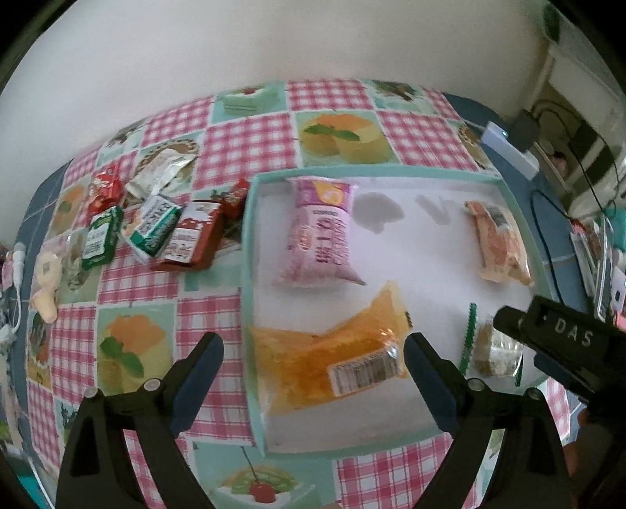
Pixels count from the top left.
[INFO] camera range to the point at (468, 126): 289 millimeters
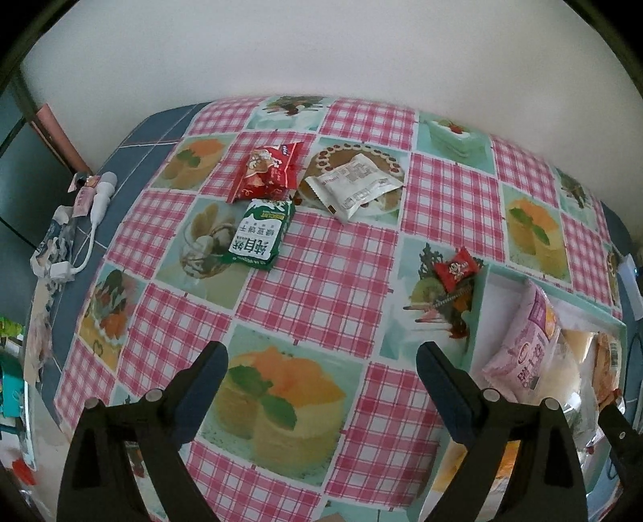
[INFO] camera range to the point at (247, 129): 309 millimeters
